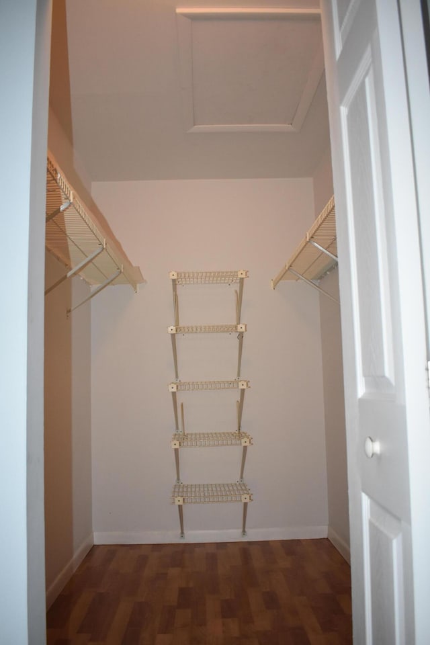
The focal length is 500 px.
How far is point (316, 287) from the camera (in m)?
2.89
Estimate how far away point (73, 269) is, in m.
2.30
